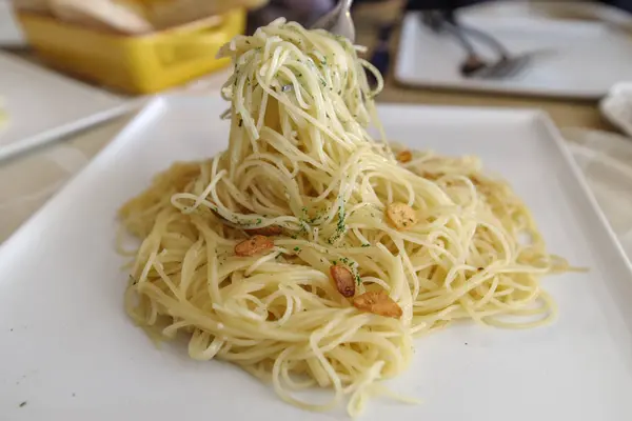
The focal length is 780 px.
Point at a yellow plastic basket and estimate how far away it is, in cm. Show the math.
Location: (134, 52)
Edge pixels: (31, 43), (239, 33)
Span in pixels = sqrt((239 - 31)**2 + (43 - 33)**2) = 208 px
Real span ~ 20.0 cm
Depth = focal length * real span / span in pixels = 780 * 20.0 / 208 = 75.0 cm
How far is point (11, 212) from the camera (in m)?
0.565
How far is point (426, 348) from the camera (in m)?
0.470
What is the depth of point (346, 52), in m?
0.516
